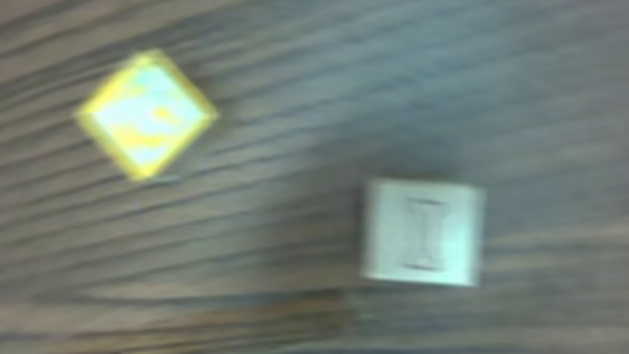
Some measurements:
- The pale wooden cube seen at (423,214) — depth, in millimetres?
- 159 millimetres
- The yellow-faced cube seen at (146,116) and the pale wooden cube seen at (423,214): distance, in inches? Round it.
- 3 inches
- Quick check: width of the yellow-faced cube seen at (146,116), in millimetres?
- 33 millimetres
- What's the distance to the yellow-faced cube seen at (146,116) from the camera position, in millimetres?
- 165 millimetres
